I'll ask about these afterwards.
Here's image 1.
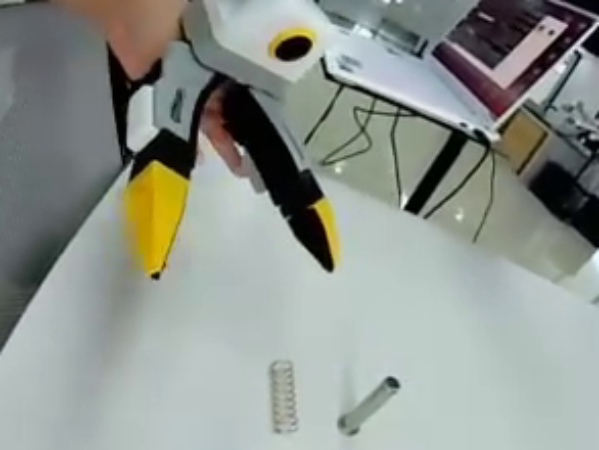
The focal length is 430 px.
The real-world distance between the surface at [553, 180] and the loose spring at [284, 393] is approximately 520.4 centimetres.
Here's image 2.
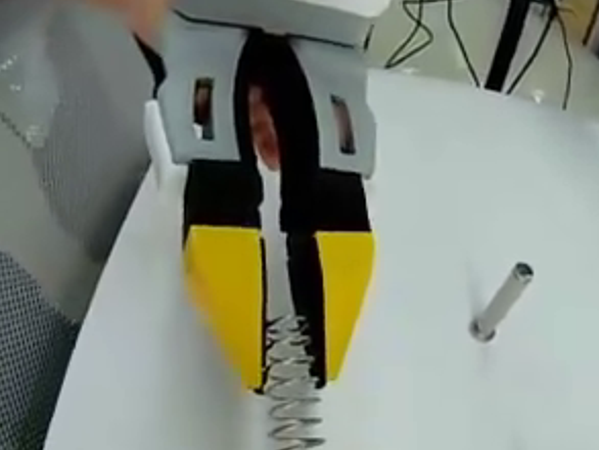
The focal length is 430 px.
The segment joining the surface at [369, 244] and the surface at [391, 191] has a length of 19.5 centimetres.
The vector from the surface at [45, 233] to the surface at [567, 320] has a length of 34.9 centimetres.
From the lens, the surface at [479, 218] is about 31.6 centimetres away.
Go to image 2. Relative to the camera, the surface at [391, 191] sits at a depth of 32.7 centimetres.
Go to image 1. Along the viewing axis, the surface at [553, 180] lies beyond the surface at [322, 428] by 421.3 centimetres.
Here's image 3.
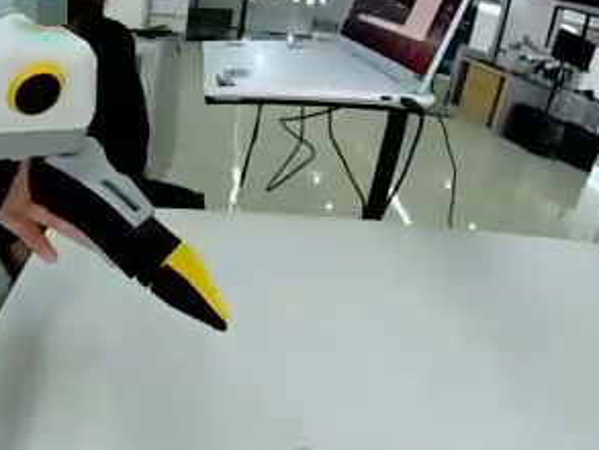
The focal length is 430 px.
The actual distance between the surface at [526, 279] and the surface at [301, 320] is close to 29.5 centimetres.
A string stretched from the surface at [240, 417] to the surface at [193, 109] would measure 341.7 centimetres.
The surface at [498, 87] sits 447.6 centimetres from the camera.
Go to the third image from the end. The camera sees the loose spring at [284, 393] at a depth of 27.4 centimetres.
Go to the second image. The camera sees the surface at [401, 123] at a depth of 40.5 centimetres.
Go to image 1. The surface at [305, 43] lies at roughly 23.6 centimetres from the camera.
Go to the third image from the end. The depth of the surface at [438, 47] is 78.8 centimetres.
